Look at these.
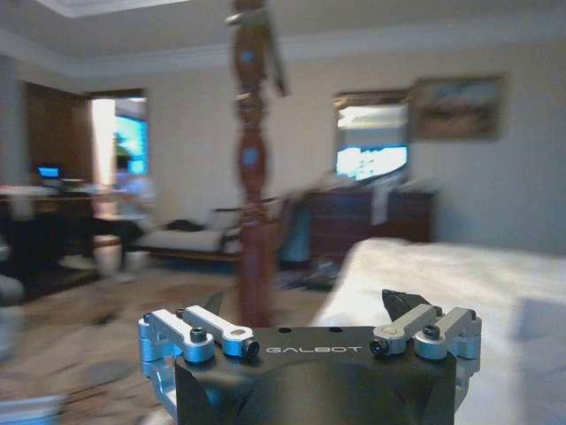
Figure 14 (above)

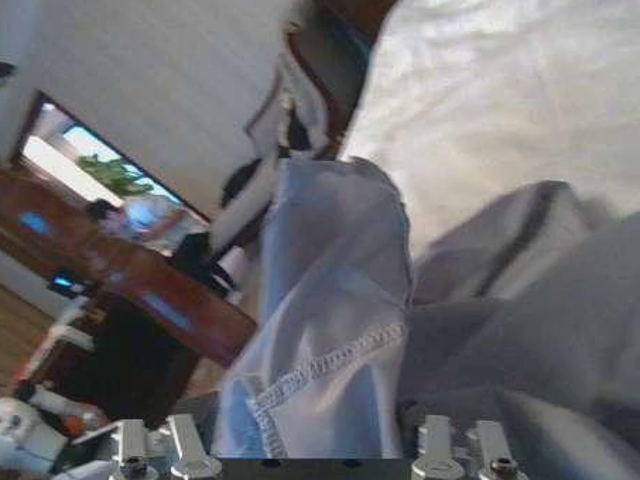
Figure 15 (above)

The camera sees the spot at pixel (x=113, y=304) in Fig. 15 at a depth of 3.34 m.
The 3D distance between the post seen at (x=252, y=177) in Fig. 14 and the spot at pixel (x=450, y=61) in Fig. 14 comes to 3.40 m.
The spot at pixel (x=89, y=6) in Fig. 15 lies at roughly 3.80 m from the camera.
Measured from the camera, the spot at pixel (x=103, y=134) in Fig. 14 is 4.67 m away.
